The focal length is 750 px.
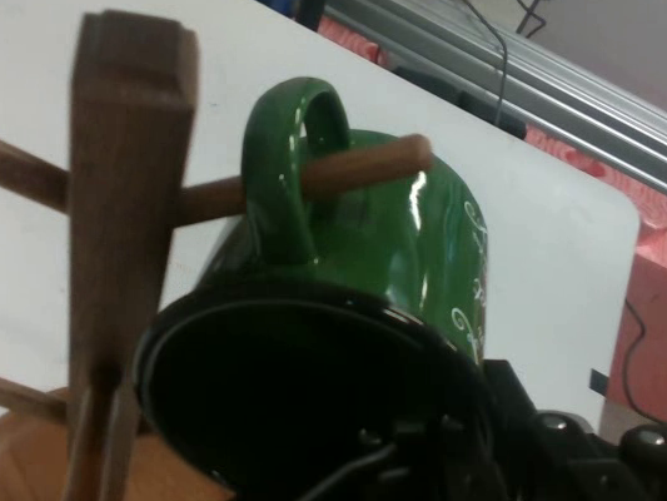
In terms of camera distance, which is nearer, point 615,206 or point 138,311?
point 138,311

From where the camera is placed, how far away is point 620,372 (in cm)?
120.6

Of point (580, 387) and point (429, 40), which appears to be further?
point (429, 40)

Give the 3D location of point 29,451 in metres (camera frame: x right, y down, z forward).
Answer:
(-0.159, 0.105, 0.401)

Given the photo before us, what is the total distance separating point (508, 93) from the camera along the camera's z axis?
0.884m

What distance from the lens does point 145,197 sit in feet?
0.553

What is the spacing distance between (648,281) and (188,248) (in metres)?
0.759

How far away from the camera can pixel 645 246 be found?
3.390 feet

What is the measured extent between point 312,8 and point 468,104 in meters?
0.252

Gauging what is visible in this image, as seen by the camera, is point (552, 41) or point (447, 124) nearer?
point (447, 124)

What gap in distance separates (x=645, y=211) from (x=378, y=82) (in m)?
0.525

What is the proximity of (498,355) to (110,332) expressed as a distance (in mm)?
377

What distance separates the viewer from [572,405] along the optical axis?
531mm

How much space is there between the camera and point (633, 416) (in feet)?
4.179

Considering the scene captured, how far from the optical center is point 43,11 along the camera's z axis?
2.011 feet

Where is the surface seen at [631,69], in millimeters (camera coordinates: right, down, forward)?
(394, -240, 1008)

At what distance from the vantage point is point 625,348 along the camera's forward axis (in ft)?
3.806

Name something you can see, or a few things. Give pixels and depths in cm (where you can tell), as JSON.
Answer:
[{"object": "wooden peg", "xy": [367, 164]}, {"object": "green mug", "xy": [414, 258]}, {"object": "post", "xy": [123, 214], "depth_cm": 17.3}]
